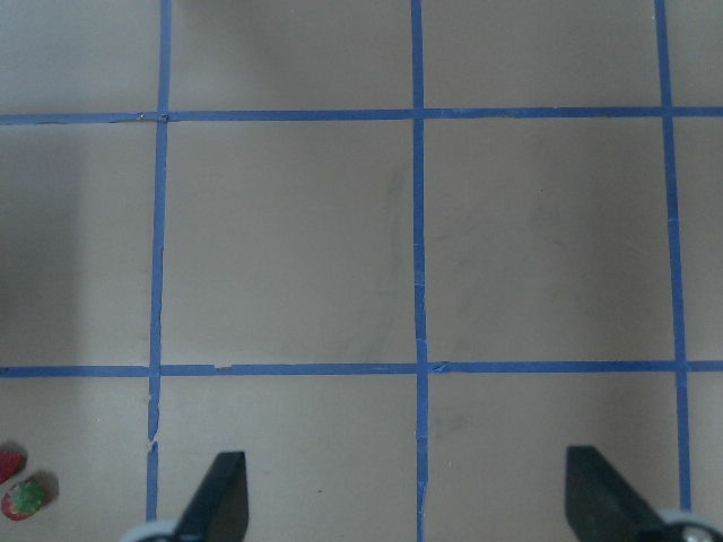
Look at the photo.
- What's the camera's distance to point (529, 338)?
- 48.0 cm
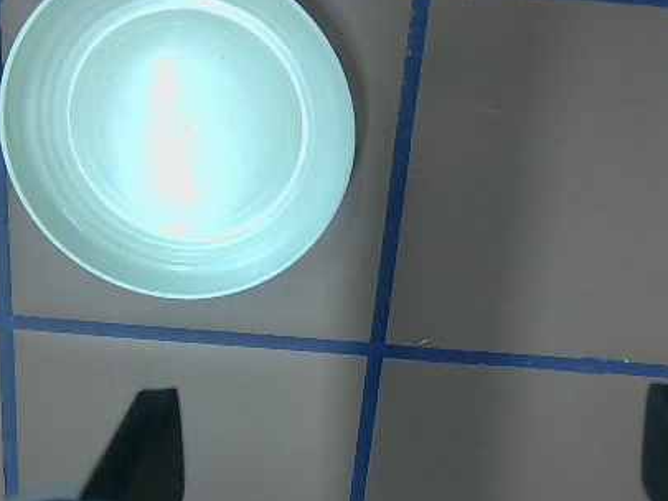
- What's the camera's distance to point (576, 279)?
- 48.8 cm
